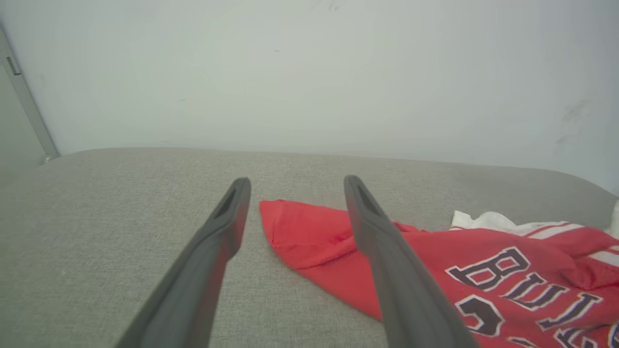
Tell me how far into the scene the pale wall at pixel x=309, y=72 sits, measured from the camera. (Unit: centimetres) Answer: Around 52.6 centimetres.
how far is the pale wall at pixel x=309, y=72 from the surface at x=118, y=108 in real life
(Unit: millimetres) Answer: I get 444 millimetres.
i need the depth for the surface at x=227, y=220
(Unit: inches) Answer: Approximately 3.1 inches.
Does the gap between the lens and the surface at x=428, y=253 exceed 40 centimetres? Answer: Nope.
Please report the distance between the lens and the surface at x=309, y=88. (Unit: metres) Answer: Its depth is about 0.543 metres.
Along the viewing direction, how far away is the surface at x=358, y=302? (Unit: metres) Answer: Close to 0.193 metres.
